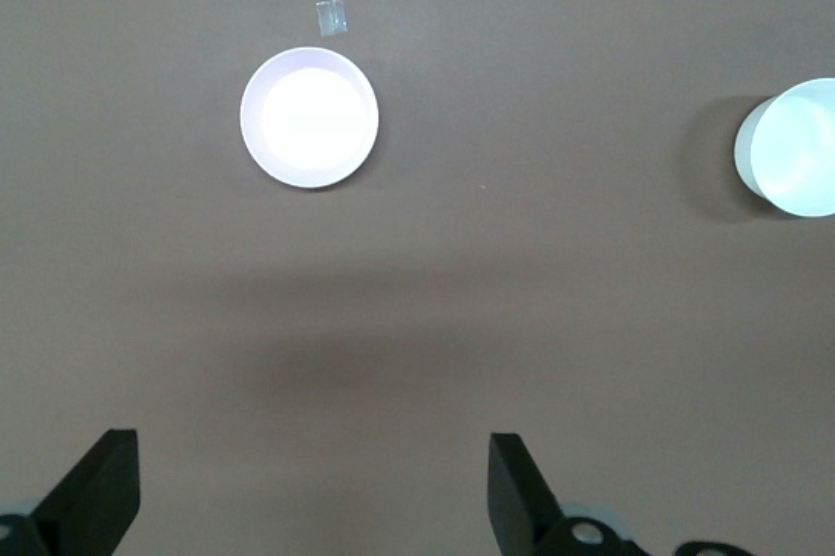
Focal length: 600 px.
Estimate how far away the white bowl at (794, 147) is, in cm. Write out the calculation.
Actual size: about 10.8 cm
Opposite edges: (785, 91), (785, 212)
Size in the image = 212 - 91 = 121 px
Depth = focal length * actual size / size in the image = 600 * 10.8 / 121 = 53.6 cm
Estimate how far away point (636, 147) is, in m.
0.549
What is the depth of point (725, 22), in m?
0.530
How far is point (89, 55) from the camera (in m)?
0.546
